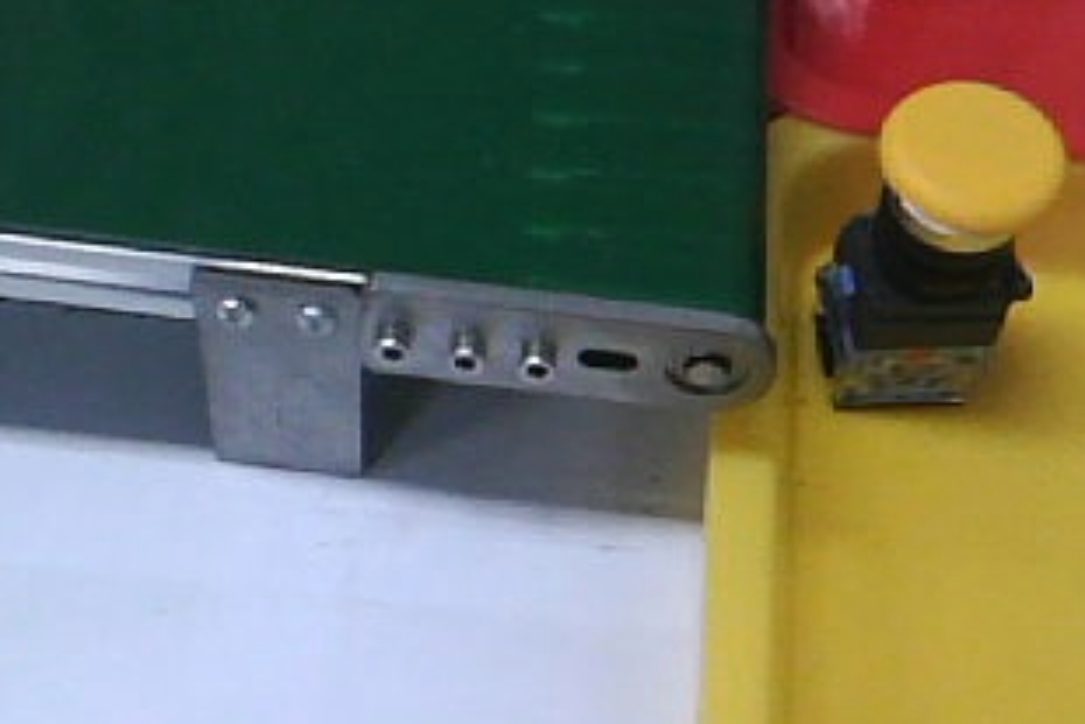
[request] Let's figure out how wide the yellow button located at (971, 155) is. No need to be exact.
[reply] 4 cm.
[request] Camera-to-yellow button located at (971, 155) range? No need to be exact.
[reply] 34 cm.
